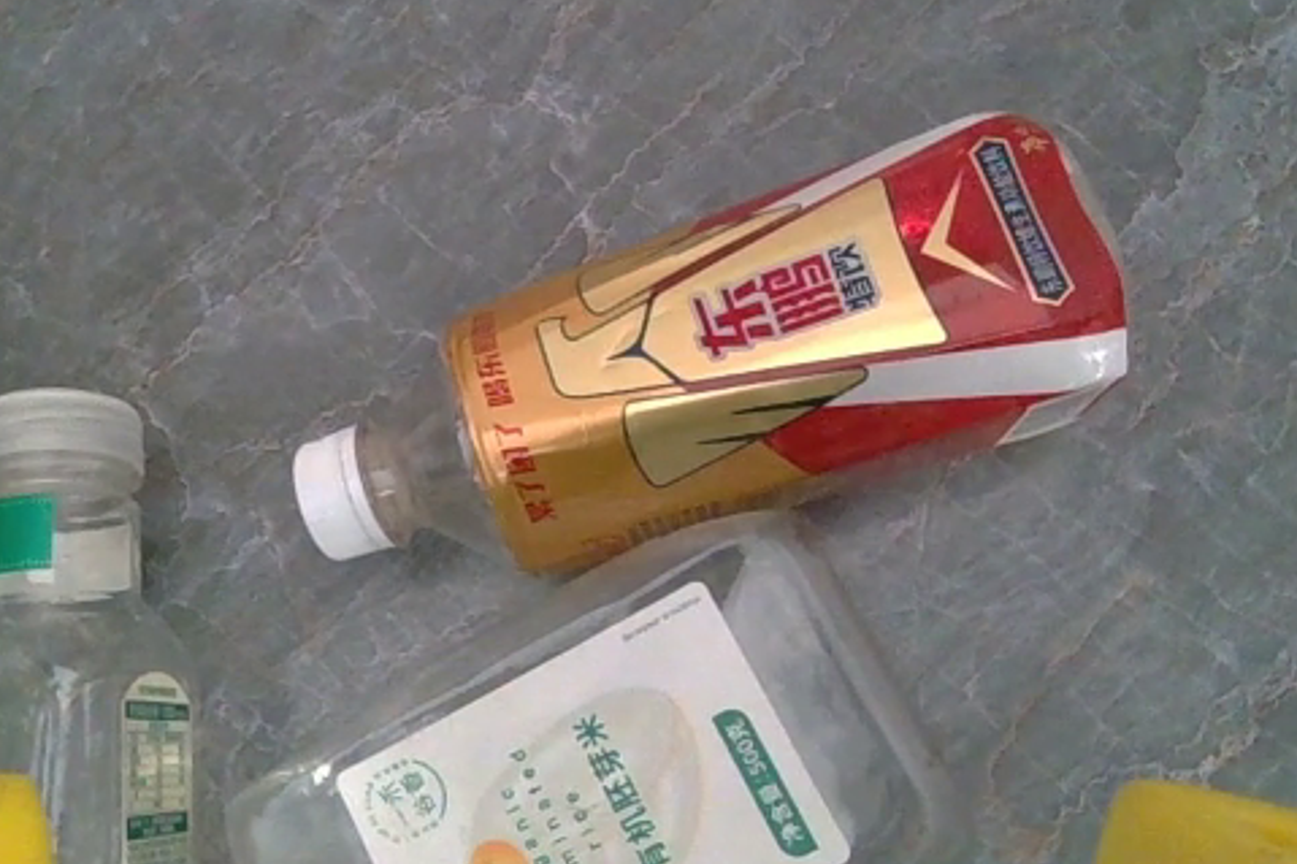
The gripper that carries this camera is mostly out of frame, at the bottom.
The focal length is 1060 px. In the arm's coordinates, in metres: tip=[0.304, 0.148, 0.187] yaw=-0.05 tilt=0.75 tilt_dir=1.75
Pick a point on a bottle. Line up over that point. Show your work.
Bottle: at (52, 675)
Where the gripper would land: (699, 769)
Offset right in the image ≈ -0.140 m
Offset up in the image ≈ 0.019 m
Image right, in the arm's axes = (cos(yaw), sin(yaw)) = (cos(-0.05), sin(-0.05)) = (0.999, -0.050)
Image up, in the arm's axes = (-sin(yaw), cos(yaw)) = (0.050, 0.999)
Move = offset right · image right + offset up · image up = -0.140 · (0.999, -0.050) + 0.019 · (0.050, 0.999) = (-0.139, 0.026) m
Target = tip + move = (0.304, 0.148) + (-0.139, 0.026) = (0.165, 0.174) m
Length of the move = √((-0.139)² + 0.026²) = 0.141 m
Lined up to begin with (within 0.02 m)? 0.141 ≥ 0.02, so no
